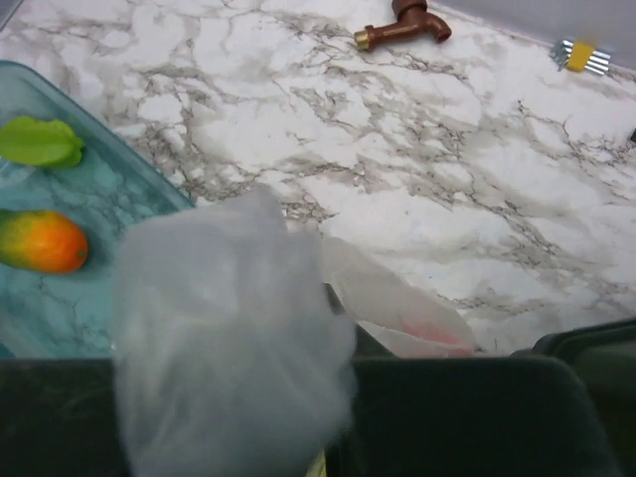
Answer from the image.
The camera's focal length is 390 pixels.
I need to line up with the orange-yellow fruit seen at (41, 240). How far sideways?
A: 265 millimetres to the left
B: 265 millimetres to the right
A
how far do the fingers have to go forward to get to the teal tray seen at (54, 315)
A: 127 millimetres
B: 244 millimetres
A
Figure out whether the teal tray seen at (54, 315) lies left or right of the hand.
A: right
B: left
B
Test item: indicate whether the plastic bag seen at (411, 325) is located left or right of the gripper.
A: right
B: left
A
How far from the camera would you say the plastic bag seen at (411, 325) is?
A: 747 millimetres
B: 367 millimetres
B
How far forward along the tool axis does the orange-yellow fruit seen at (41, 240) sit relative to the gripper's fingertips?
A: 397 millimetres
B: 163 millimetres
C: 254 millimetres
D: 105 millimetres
B
